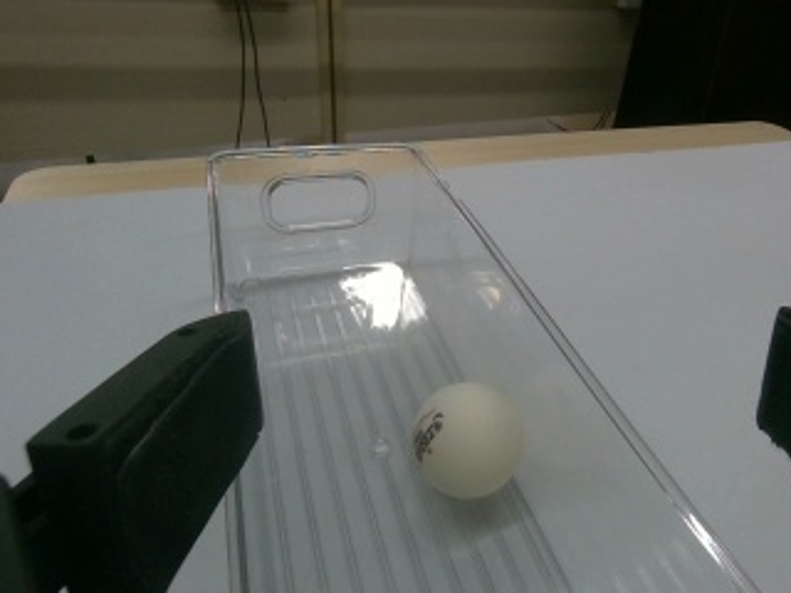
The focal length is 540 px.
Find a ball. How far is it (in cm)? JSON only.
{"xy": [468, 438], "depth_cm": 17.8}
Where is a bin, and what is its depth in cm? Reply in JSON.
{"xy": [302, 198], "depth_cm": 36.0}
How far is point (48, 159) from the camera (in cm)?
133.6
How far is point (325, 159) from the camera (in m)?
0.264
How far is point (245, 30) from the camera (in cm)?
128.2
